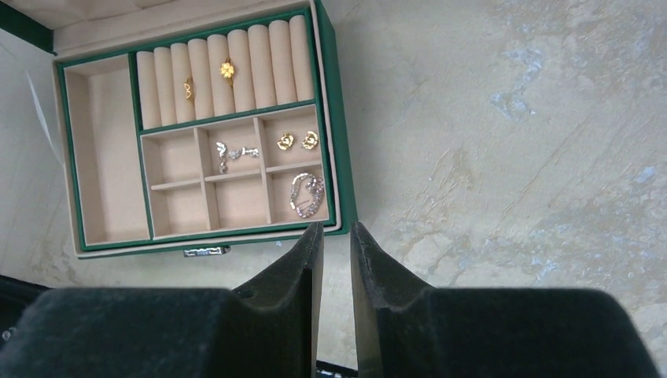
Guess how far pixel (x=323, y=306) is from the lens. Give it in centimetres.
30.4 cm.
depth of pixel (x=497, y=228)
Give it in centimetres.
27.6 cm.
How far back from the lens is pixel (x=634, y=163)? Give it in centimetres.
25.7 cm.
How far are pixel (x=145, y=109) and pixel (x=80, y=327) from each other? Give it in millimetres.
278 mm.
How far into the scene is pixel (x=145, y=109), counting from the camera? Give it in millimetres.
266 mm.
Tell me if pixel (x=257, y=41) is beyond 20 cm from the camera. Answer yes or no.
Yes.
